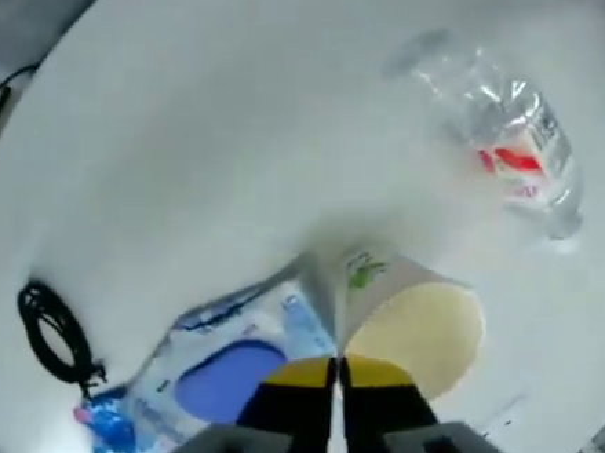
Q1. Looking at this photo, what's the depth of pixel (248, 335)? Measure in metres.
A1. Approximately 0.184 metres

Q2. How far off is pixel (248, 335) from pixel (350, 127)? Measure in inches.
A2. Approximately 5.9 inches

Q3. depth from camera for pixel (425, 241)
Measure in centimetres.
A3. Approximately 18.0 centimetres

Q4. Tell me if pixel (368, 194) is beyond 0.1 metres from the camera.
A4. Yes

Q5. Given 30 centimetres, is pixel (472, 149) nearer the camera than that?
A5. Yes

